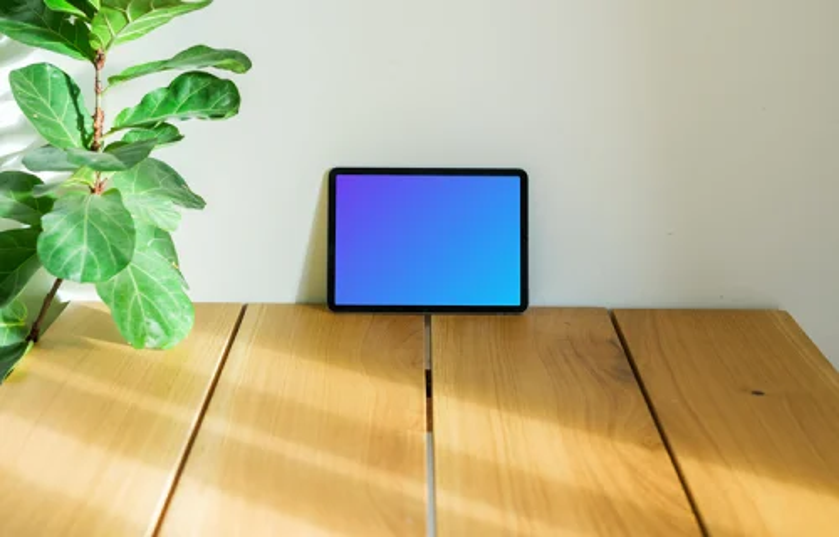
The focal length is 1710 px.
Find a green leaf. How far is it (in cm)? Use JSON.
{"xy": [188, 62], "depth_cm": 194.7}
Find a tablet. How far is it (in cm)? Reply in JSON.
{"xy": [427, 240], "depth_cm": 217.0}
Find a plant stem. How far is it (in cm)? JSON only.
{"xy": [98, 182], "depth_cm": 202.6}
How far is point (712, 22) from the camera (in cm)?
211.0
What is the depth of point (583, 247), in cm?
220.5
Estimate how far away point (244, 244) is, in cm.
220.0
